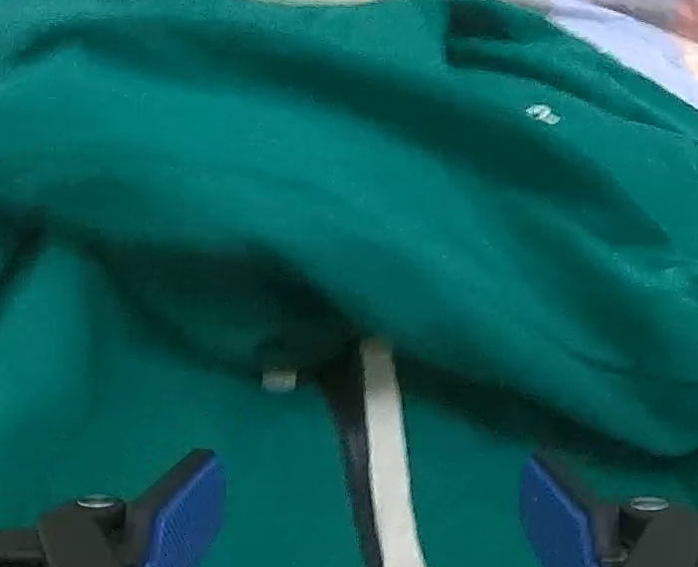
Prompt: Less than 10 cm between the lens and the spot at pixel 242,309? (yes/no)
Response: No.

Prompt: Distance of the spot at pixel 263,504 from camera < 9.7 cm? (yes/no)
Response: No.

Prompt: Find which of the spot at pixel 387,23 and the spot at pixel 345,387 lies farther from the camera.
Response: The spot at pixel 387,23.

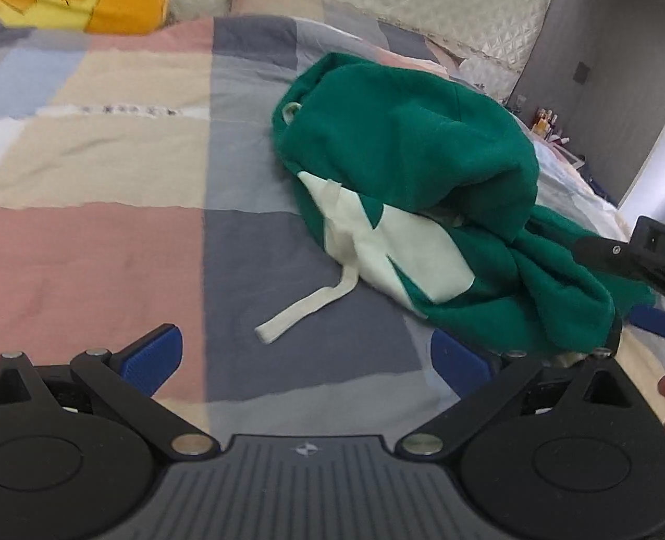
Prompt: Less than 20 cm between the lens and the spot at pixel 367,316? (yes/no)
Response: No.

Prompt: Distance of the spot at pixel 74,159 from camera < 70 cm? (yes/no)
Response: Yes.

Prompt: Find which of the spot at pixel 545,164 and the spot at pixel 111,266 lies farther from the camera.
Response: The spot at pixel 545,164.

